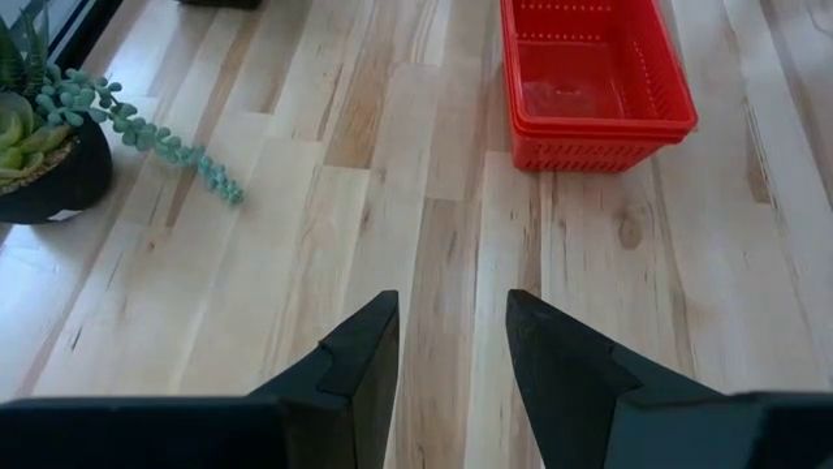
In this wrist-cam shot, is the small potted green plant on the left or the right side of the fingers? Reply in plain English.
Left, judging by the image.
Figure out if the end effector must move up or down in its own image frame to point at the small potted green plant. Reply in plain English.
Up, in the image.
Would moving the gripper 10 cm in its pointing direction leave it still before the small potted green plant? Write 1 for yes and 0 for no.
1
